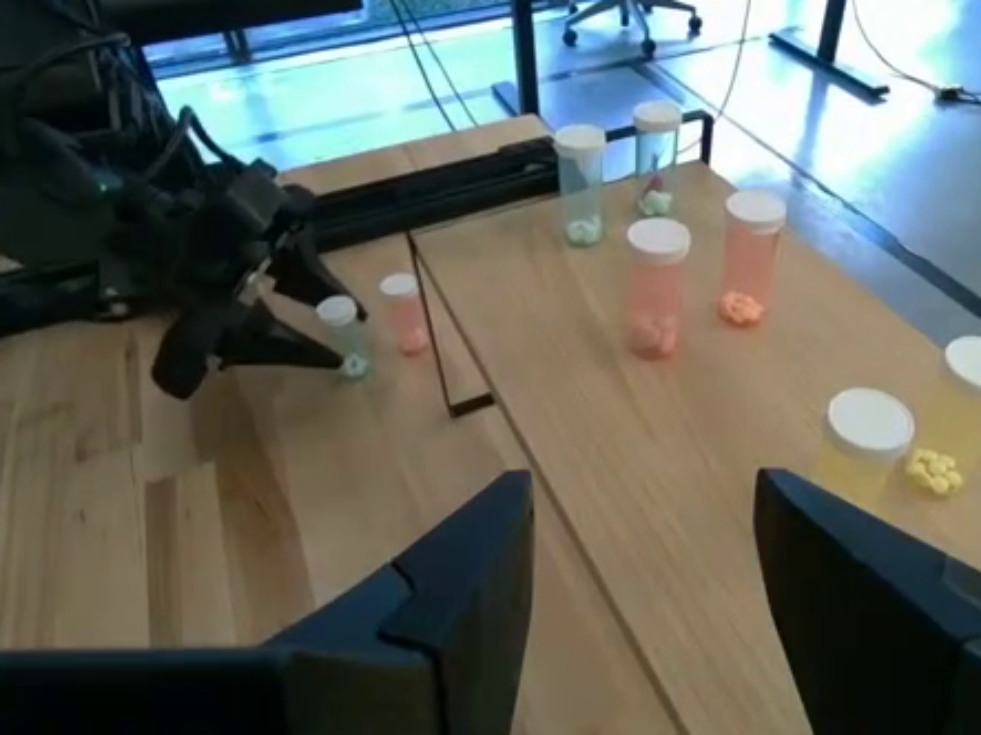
Question: If the white cap at x=866, y=417 and the pink bottle at x=658, y=237 were swept rightward together in the camera's view, which of the white cap at x=866, y=417 or the pink bottle at x=658, y=237 would be at the back, liable to be bumped from behind?
Answer: the pink bottle

Question: If one sentence says the white cap at x=866, y=417 is not left of centre and another says the white cap at x=866, y=417 is not right of centre, which sentence is wrong, the first or the second?
Answer: the second

